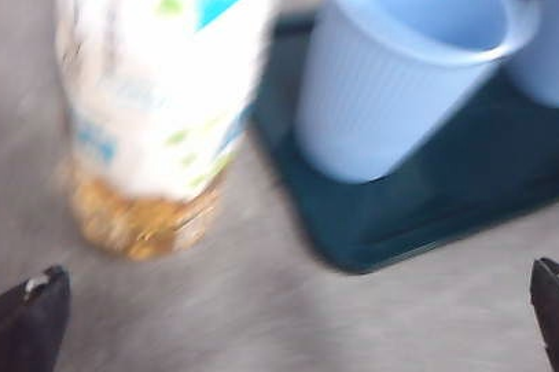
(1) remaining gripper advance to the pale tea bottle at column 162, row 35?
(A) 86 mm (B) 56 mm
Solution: (B) 56 mm
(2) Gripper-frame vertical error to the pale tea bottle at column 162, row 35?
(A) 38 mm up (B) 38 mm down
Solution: (A) 38 mm up
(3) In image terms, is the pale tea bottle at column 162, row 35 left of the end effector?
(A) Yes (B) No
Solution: (A) Yes
